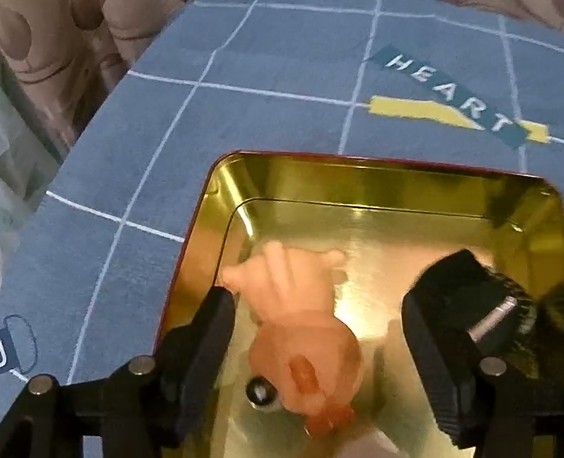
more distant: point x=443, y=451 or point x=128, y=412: point x=443, y=451
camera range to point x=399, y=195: 18.5 cm
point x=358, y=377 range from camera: 13.4 cm
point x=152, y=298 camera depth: 20.1 cm
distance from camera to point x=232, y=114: 25.4 cm
